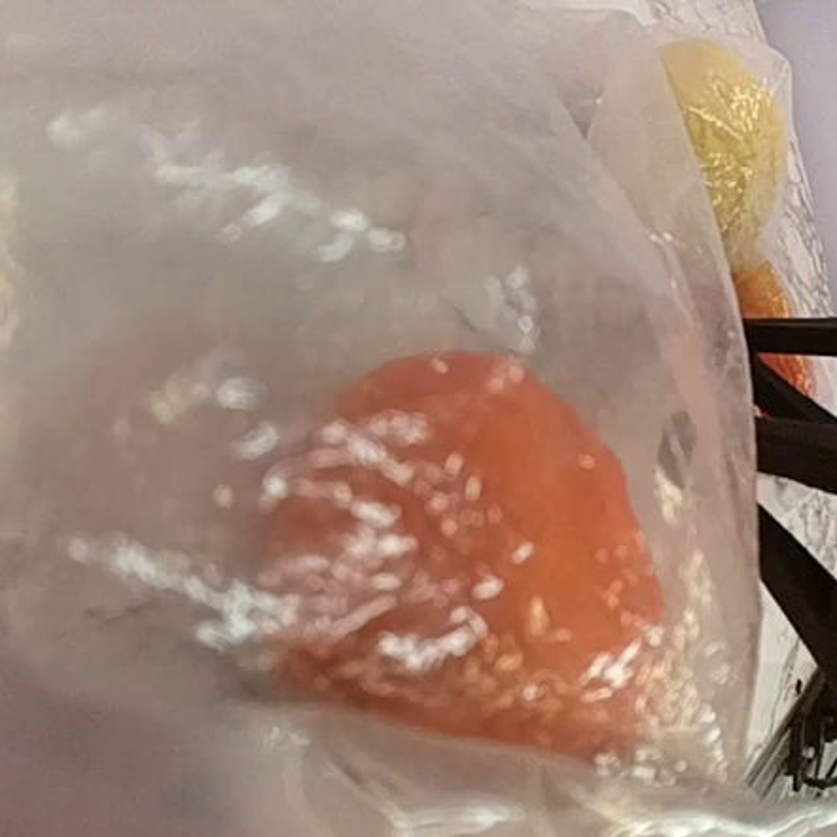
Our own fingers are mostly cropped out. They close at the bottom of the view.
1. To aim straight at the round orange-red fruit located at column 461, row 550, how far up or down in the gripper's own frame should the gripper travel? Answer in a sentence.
For the arm to point straight at the round orange-red fruit located at column 461, row 550, its up/down shift in the gripper's own frame is 24 mm up.
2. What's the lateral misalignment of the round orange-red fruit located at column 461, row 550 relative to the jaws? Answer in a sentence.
To line the gripper up with the round orange-red fruit located at column 461, row 550, it needs to move 3 mm to the right.
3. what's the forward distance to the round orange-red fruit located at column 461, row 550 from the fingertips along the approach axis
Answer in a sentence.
The forward offset of the round orange-red fruit located at column 461, row 550 from the gripper's fingertips along the approach axis is 39 mm.
